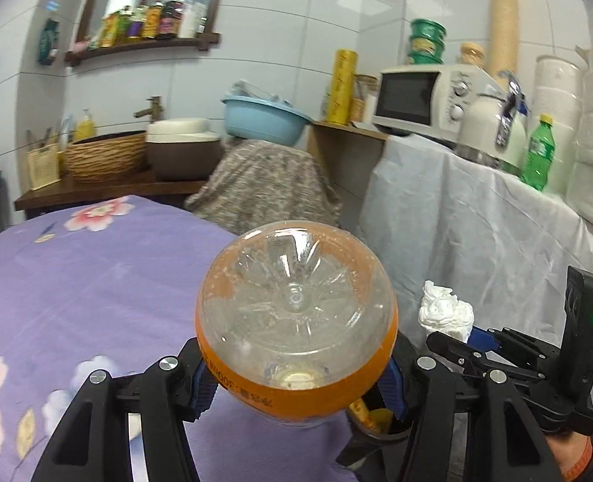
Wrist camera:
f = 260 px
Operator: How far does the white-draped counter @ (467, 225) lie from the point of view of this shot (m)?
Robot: 0.433 metres
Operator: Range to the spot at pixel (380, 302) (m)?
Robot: 0.077 metres
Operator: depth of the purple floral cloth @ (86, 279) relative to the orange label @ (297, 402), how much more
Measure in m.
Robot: 0.207 metres
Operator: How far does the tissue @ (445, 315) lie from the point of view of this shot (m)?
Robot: 0.175 metres
